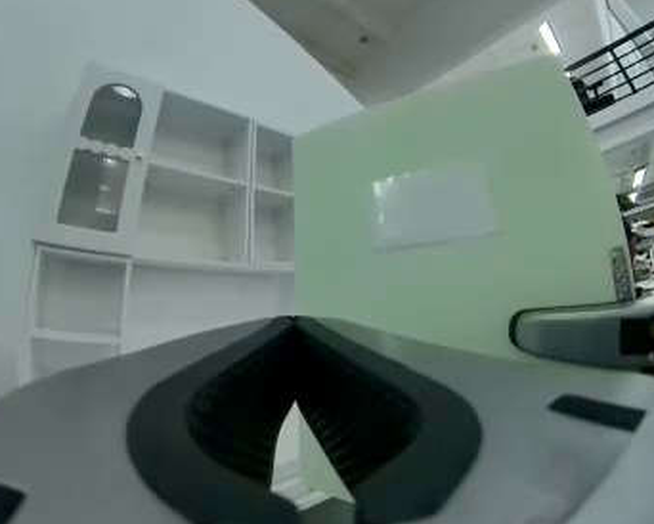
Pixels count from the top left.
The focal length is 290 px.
Query: Camera-wise, point [312, 4] or point [48, 21], which is closer?
1) point [312, 4]
2) point [48, 21]
Result: 2)
Query: Going by depth from the camera, is point [35, 98] the nearer one relative to point [538, 37]?
1) No
2) Yes
Result: 2)
Query: I want to know how far point [104, 249] is from the camera.
1) 70 centimetres
2) 149 centimetres
Result: 1)
Query: Looking at this photo, what's the depth of point [140, 43]?
1) 445 centimetres
2) 160 centimetres
3) 96 centimetres
4) 267 centimetres
Result: 3)
